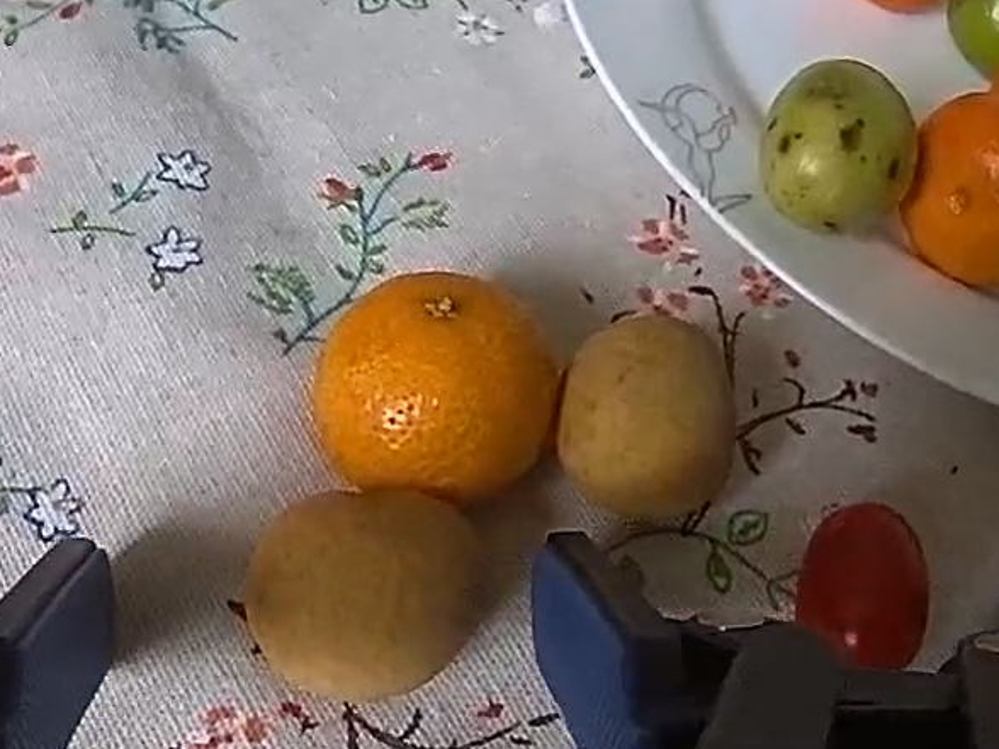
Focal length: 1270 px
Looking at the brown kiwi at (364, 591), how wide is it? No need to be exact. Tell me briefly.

About 0.03 m across.

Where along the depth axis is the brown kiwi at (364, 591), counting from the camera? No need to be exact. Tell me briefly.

About 0.15 m.

